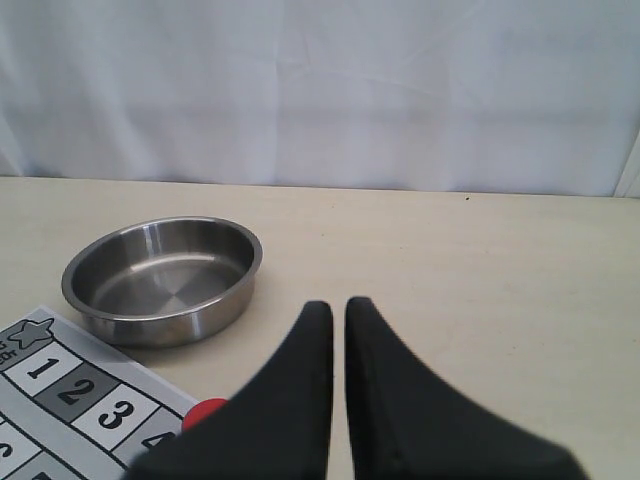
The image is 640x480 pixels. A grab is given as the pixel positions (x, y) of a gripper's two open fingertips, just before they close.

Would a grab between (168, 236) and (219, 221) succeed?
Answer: No

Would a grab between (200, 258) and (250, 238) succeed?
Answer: Yes

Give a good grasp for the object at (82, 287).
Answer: [[50, 295], [119, 283]]

